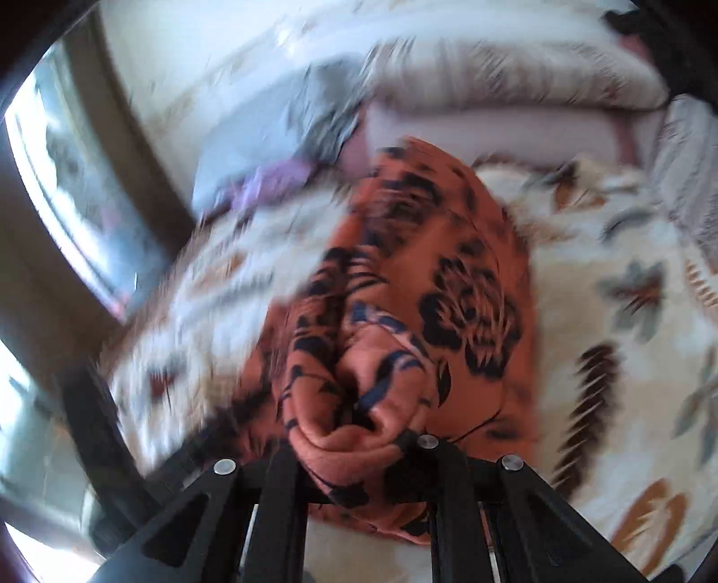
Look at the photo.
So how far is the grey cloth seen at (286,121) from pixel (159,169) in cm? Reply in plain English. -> In the real scene, the grey cloth seen at (286,121) and pixel (159,169) are separated by 76.6 centimetres, point to point.
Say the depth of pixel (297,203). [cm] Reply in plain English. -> The camera is separated from pixel (297,203) by 60.2 centimetres.
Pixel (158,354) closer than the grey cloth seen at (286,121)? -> yes
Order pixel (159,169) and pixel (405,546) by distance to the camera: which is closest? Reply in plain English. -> For pixel (159,169) versus pixel (405,546), closer to the camera is pixel (405,546).
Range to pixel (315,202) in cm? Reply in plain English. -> In camera coordinates, pixel (315,202) has a depth of 57.8 centimetres.
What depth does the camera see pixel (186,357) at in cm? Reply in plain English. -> Relative to the camera, pixel (186,357) sits at a depth of 36.1 centimetres.
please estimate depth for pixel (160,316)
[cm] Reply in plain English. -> From the viewpoint of this photo, pixel (160,316) is 47.1 centimetres away.
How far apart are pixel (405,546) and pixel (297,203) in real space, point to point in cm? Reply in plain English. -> Measured point to point, pixel (405,546) and pixel (297,203) are 65.5 centimetres apart.
